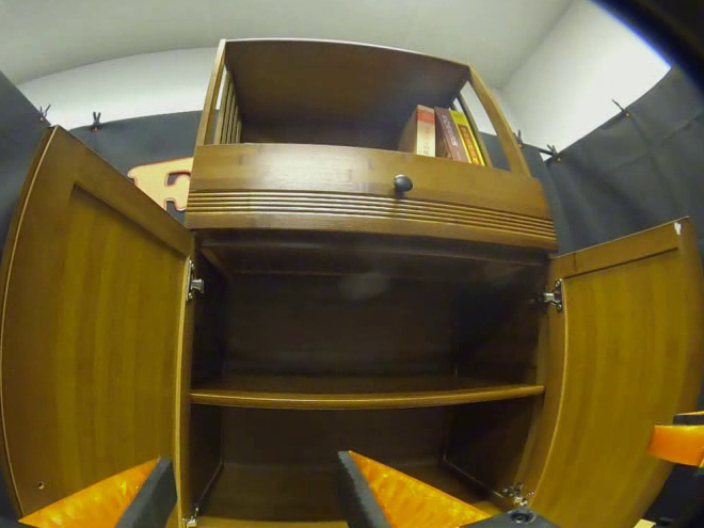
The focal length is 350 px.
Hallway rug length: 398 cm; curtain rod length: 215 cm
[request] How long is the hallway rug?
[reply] The hallway rug is 398 cm long.
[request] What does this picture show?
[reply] It shows a brown wooden cabinet with its doors open and a few books on its top shelf, seen from a gripper's camera.
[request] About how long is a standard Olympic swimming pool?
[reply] A standard Olympic swimming pool is 50 metres long.
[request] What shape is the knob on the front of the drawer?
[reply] The knob is rounded.
[request] depth from camera for the shoe cabinet at pixel (366, 205)
I need it in cm. A rough figure will do. Tell me briefly.
[reply] 46cm, roughly.
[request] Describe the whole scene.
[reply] A brown wooden cabinet stands with both of its doors wide open, showing empty shelves inside. Above the doors is a drawer front with a dark knob, and a few books stand on the open shelf at the top. Dark cloth hangs behind the cabinet, and orange and black gripper parts show at the bottom and right edges.
